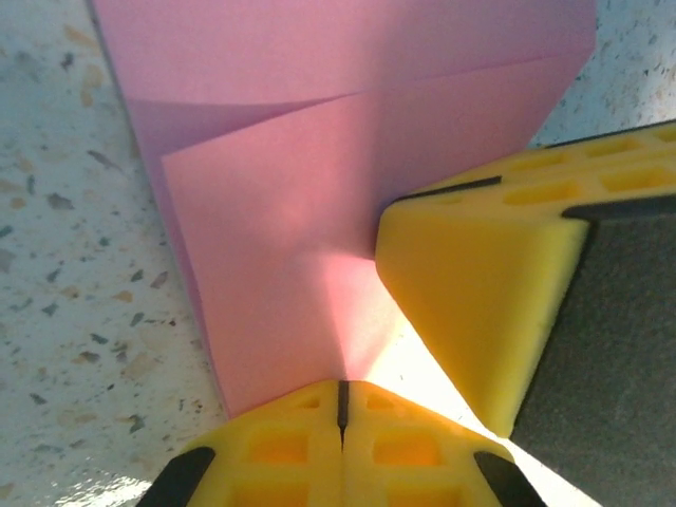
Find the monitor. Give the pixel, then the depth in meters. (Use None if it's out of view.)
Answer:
None
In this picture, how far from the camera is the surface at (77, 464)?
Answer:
That's 0.067 m.
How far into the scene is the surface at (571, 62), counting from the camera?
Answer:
0.096 m, roughly.
